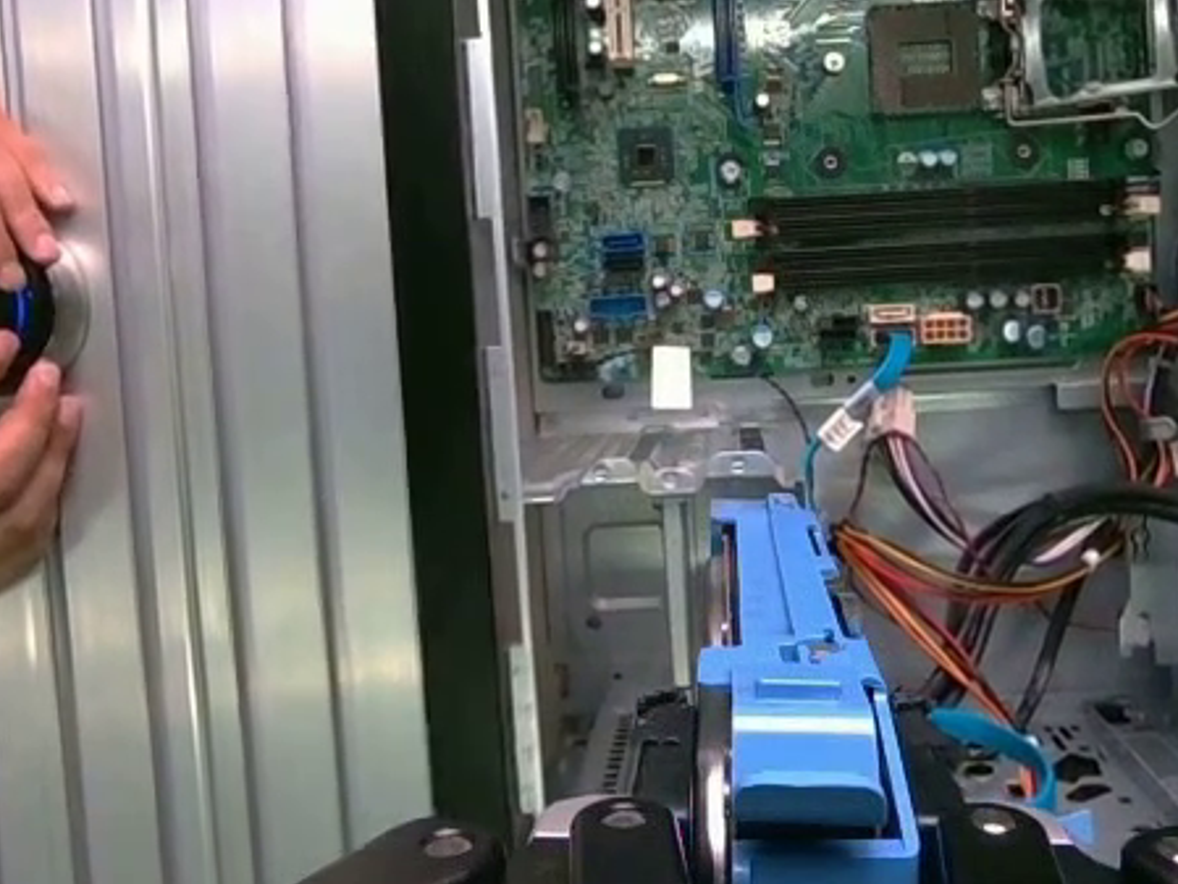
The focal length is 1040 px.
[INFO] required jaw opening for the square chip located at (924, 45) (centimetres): 4.1
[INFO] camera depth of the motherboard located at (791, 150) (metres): 0.399
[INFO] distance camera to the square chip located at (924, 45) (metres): 0.395
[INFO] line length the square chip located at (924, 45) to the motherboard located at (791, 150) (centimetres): 6.4
